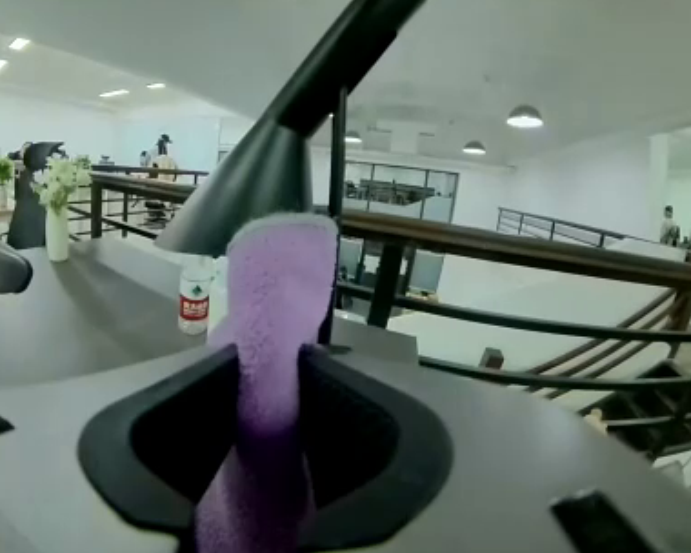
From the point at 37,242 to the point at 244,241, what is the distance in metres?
1.450

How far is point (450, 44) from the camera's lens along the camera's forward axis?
2.930 m

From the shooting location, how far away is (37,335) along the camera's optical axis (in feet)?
1.065

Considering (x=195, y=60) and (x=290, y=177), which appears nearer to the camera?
(x=290, y=177)

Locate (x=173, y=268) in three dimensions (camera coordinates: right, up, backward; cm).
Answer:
(-54.5, 0.5, -77.5)

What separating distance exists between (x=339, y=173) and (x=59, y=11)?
10.316 ft

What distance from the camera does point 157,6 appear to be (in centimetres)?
142.6

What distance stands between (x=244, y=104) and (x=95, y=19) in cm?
275.1

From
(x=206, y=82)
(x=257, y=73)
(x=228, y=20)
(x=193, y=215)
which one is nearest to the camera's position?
(x=193, y=215)

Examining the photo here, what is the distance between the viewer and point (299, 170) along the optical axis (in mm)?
190

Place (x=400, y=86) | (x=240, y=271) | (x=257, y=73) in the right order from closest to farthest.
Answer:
(x=240, y=271) → (x=257, y=73) → (x=400, y=86)

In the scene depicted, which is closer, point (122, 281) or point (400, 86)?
point (122, 281)

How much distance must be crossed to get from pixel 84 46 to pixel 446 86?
5.119 m

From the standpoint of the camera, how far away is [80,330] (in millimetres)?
396

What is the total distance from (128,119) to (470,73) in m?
6.638

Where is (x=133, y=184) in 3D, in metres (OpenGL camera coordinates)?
(-0.866, 0.349, -0.862)

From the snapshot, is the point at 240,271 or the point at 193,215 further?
the point at 193,215

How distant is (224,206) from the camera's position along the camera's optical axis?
0.171 m

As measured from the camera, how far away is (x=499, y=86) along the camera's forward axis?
11.859ft

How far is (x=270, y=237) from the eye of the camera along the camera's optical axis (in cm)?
9.8

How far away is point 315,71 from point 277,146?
62mm

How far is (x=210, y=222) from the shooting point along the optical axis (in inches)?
6.68

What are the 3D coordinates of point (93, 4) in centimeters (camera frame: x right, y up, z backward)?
(-210.7, 233.1, -94.8)
